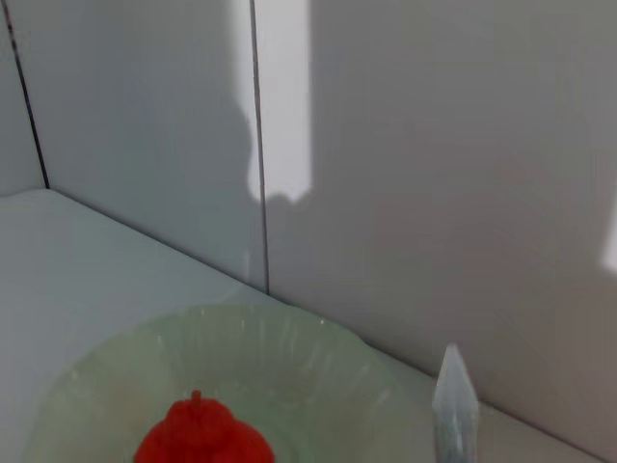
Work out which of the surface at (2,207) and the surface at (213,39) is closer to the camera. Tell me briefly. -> Looks like the surface at (213,39).
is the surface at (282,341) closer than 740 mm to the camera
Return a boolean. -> true
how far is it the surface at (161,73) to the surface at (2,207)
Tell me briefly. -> About 334 mm, straight-line.
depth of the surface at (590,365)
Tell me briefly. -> I'd say 362 mm.
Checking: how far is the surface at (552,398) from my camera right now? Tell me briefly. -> That's 390 mm.
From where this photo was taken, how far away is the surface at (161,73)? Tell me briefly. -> Estimated at 534 mm.
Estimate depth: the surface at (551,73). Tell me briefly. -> 312 mm or so.
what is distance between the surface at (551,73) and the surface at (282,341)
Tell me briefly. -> Around 252 mm.
